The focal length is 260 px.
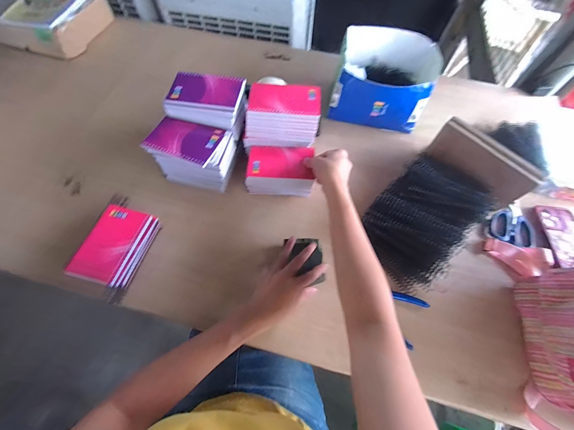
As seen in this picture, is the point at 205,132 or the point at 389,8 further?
the point at 389,8

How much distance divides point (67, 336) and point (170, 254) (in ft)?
4.554

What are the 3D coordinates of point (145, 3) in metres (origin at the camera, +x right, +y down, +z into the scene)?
(-0.502, -0.747, 0.912)

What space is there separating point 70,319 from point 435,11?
324.9cm

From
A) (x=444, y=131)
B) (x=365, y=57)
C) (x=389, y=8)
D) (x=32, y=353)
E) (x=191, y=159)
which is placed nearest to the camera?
(x=191, y=159)

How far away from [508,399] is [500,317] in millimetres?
125

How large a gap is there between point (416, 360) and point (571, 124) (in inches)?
29.46

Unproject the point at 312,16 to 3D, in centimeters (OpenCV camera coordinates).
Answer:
(10.7, -83.9, 108.6)

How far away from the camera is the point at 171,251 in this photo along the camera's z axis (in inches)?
19.73

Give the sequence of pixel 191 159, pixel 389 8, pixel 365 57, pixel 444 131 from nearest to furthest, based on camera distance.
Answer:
1. pixel 191 159
2. pixel 444 131
3. pixel 365 57
4. pixel 389 8

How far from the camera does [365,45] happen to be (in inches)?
25.82

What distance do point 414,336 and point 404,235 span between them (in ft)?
0.570

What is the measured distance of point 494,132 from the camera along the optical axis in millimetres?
659

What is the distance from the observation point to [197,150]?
46.7 cm

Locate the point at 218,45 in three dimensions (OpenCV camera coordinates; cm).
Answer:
(-23.6, -58.2, 88.5)

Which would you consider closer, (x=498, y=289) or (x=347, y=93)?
(x=498, y=289)

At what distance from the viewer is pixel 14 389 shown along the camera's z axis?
125.7 centimetres

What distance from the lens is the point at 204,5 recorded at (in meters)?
0.871

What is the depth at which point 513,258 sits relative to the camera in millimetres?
510

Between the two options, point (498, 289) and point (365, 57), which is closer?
point (498, 289)

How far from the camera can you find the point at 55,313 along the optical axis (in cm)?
146.5

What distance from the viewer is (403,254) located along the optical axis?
0.469m

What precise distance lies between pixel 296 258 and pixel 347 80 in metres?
0.410
